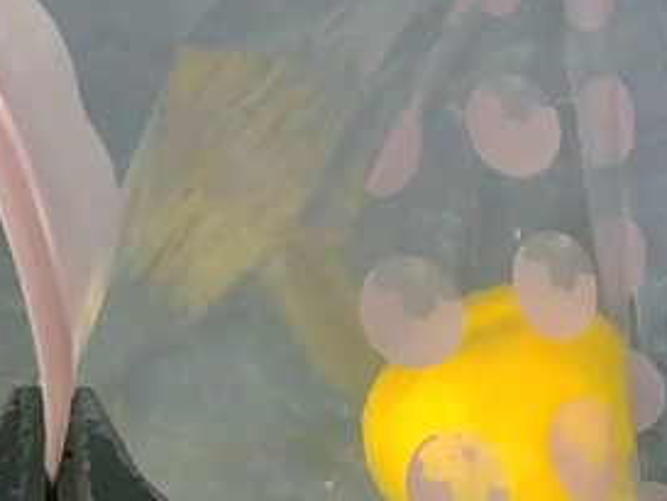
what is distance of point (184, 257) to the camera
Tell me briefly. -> That's 348 millimeters.
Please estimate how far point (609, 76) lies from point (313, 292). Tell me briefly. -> Roughly 116 millimeters in a straight line.
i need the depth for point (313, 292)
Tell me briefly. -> About 349 millimeters from the camera.
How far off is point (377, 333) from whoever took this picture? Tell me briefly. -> Roughly 346 millimeters from the viewpoint.
